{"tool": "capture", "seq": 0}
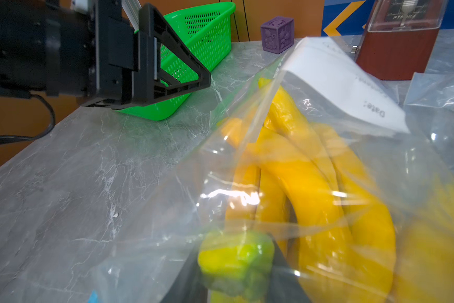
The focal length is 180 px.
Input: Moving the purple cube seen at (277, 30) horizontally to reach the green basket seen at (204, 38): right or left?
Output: Left
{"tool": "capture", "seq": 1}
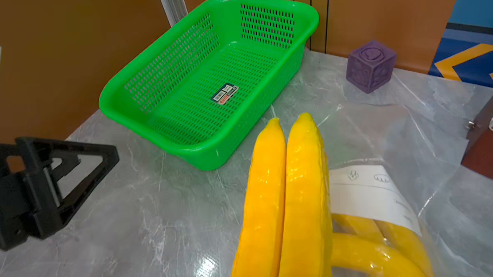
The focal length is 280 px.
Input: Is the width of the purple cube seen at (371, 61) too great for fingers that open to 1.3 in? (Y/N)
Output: Y
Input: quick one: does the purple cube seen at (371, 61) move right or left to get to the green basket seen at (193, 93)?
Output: Left
